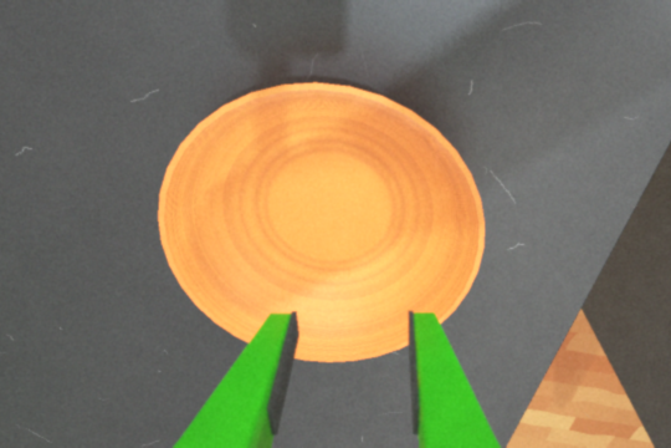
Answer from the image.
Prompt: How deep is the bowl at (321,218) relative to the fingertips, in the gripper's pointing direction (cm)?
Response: 17.1 centimeters

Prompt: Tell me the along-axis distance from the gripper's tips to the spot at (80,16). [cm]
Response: 17.3 centimeters

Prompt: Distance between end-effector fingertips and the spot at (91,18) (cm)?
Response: 23.2 centimeters

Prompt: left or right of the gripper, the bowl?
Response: left

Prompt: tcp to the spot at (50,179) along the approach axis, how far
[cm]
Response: 17.4 centimeters

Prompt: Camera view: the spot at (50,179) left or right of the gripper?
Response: left

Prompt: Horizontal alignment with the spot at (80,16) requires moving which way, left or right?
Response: left

